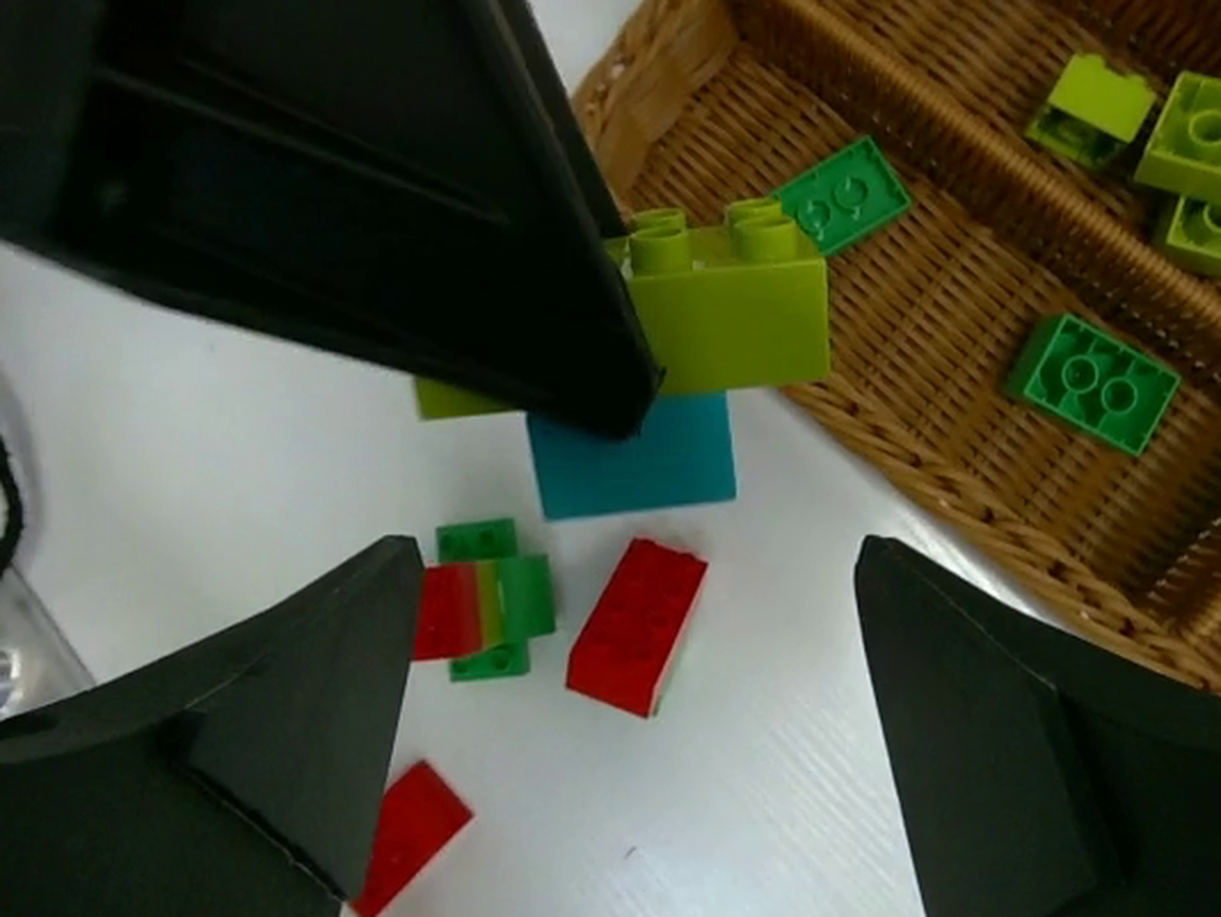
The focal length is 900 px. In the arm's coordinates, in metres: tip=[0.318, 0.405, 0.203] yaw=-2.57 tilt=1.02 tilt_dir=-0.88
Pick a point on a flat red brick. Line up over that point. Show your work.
Flat red brick: at (412, 835)
Where the gripper would land: (743, 561)
Gap right in the picture ≈ -0.130 m
Gap up in the picture ≈ -0.106 m
Picture right, in the arm's axes = (cos(yaw), sin(yaw)) = (cos(-2.57), sin(-2.57)) = (-0.841, -0.541)
Picture up, in the arm's axes = (-sin(yaw), cos(yaw)) = (0.541, -0.841)
Move = gap right * picture right + gap up * picture up = -0.130 * (-0.841, -0.541) + (-0.106) * (0.541, -0.841) = (0.052, 0.159) m
New position = tip + move = (0.318, 0.405) + (0.052, 0.159) = (0.370, 0.564) m
Length of the move = sqrt(0.052^2 + 0.159^2) = 0.167 m
Lined up before moving (within 0.02 m)? 0.167 >= 0.02, so no
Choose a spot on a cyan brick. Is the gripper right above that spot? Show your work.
Cyan brick: at (632, 456)
Where the gripper would land: (743, 561)
Gap right in the picture ≈ 0.002 m
Gap up in the picture ≈ 0.016 m
Picture right, in the arm's axes = (cos(yaw), sin(yaw)) = (cos(-2.57), sin(-2.57)) = (-0.841, -0.541)
Picture up, in the arm's axes = (-sin(yaw), cos(yaw)) = (0.541, -0.841)
Move = gap right * picture right + gap up * picture up = 0.002 * (-0.841, -0.541) + 0.016 * (0.541, -0.841) = (0.007, -0.015) m
New position = tip + move = (0.318, 0.405) + (0.007, -0.015) = (0.325, 0.390) m
Length of the move = sqrt(0.007^2 + (-0.015)^2) = 0.017 m
Lined up (within 0.02 m)? 0.017 < 0.02, so yes
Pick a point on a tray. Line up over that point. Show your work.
Tray: at (979, 520)
Where the gripper would land: (743, 561)
Gap right in the picture ≈ 0.080 m
Gap up in the picture ≈ 0.012 m
Picture right, in the arm's axes = (cos(yaw), sin(yaw)) = (cos(-2.57), sin(-2.57)) = (-0.841, -0.541)
Picture up, in the arm's axes = (-sin(yaw), cos(yaw)) = (0.541, -0.841)
Move = gap right * picture right + gap up * picture up = 0.080 * (-0.841, -0.541) + 0.012 * (0.541, -0.841) = (-0.061, -0.053) m
New position = tip + move = (0.318, 0.405) + (-0.061, -0.053) = (0.257, 0.352) m
Length of the move = sqrt((-0.061)^2 + (-0.053)^2) = 0.081 m
Lined up before moving (within 0.02 m)? 0.081 >= 0.02, so no
